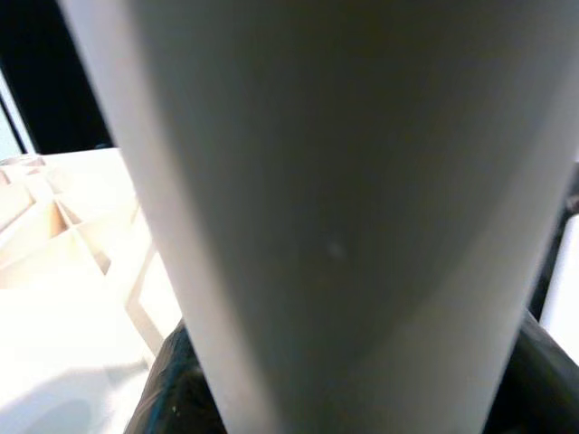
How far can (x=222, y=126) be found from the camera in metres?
0.042

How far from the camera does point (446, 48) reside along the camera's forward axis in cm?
3.9

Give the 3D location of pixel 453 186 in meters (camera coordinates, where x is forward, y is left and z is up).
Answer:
(0.046, -0.020, 0.003)

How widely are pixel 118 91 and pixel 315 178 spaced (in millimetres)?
27

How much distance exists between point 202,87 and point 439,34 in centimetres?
2.6

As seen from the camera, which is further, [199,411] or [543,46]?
[199,411]

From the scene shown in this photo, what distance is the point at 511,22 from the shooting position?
0.124 ft

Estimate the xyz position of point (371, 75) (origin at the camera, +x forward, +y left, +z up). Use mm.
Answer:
(40, -9, 15)

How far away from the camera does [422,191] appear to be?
0.046 m

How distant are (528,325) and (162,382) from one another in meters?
0.063

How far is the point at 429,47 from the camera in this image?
0.129ft

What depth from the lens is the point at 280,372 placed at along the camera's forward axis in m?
0.058

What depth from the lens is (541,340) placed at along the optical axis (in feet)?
0.203

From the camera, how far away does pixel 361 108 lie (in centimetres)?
4.1

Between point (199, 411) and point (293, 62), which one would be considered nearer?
point (293, 62)

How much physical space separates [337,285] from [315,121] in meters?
0.023

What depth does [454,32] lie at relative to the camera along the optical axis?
3.9 centimetres

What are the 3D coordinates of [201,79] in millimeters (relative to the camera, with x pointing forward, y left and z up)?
(41, 10, 15)
